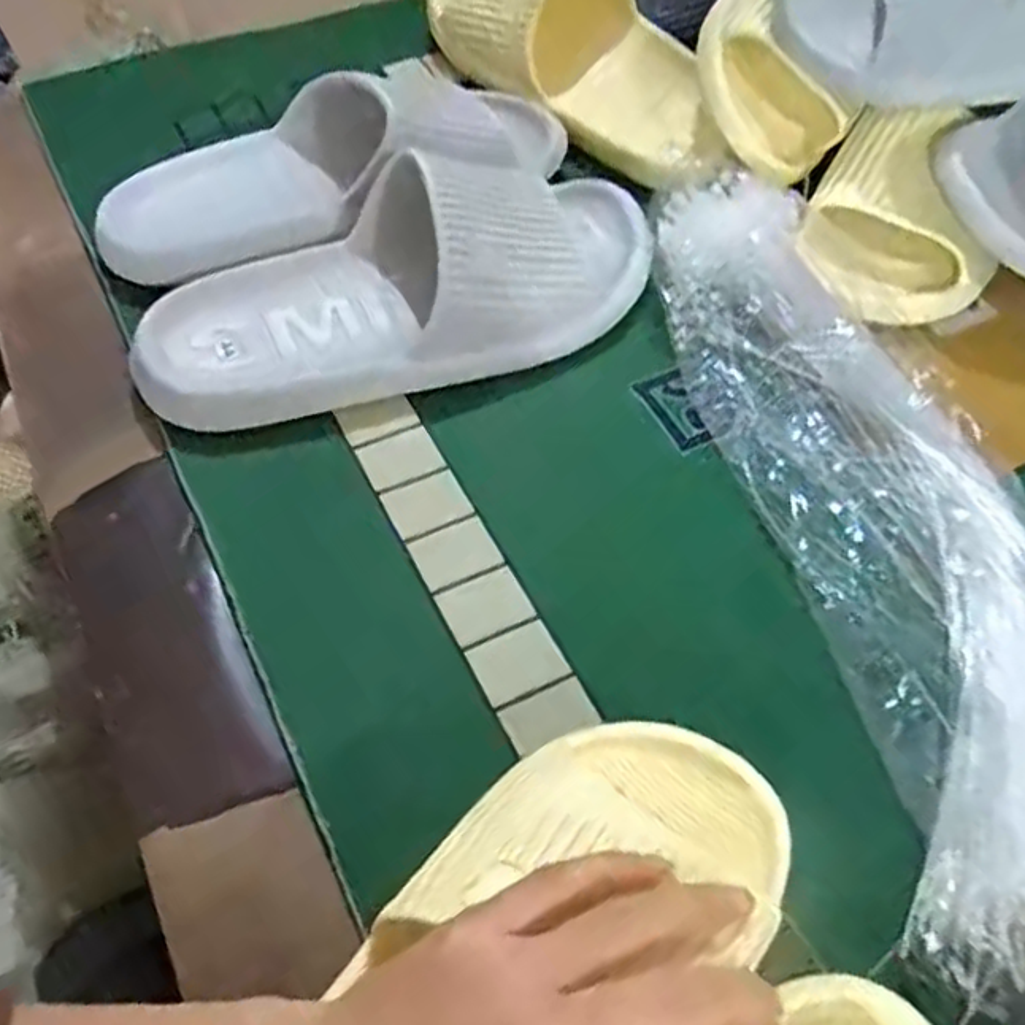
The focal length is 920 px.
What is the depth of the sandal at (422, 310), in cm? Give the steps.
Endpoints: (130, 347), (651, 234)
Actual span ≈ 28.0 cm
Span in pixels = √((651 - 130)² + (347 - 234)²) = 533 px
Distance from the camera = focal length · actual span / span in pixels = 920 · 28.0 / 533 = 48.3 cm
